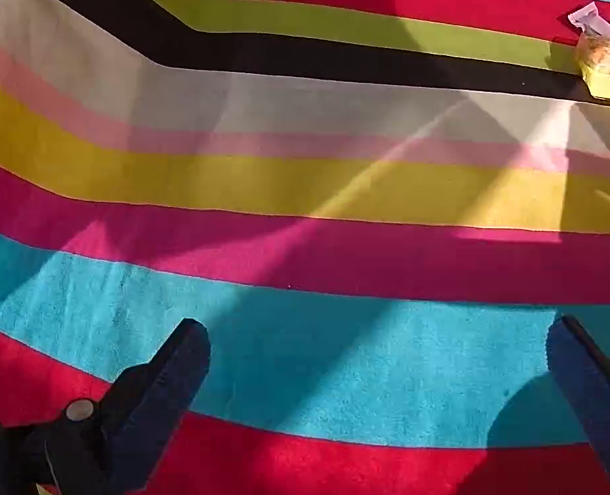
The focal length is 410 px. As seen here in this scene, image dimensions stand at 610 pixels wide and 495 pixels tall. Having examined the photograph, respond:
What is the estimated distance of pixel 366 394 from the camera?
6.14 inches

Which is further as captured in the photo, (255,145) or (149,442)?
(255,145)

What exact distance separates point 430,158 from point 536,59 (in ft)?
0.538

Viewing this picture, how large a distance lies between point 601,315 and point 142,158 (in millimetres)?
295

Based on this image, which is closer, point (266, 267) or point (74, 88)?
point (266, 267)

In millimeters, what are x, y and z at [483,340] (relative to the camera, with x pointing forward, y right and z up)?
(158, 73, -41)

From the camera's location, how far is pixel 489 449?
13.1 centimetres

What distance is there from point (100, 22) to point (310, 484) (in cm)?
33.0

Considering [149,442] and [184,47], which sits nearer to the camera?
[149,442]

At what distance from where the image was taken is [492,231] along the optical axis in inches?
7.45

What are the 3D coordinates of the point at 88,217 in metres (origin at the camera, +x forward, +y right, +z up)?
(0.248, -0.146, 0.016)

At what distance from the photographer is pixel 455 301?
0.563ft

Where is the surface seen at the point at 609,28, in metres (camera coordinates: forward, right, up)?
(0.252, 0.266, 0.194)

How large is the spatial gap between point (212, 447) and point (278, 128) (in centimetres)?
19.8

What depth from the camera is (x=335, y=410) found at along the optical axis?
6.08 inches

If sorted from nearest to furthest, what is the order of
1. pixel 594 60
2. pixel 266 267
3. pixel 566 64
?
pixel 266 267 < pixel 594 60 < pixel 566 64

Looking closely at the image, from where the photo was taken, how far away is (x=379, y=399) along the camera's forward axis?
0.153m

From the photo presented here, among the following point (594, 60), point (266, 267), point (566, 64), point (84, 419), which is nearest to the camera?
point (84, 419)

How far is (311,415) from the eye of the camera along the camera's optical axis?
0.155 meters

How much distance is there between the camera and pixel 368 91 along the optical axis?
275 millimetres

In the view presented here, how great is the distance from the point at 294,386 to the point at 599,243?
0.540 ft

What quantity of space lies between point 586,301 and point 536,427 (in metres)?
0.066

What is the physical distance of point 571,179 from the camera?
0.655 feet
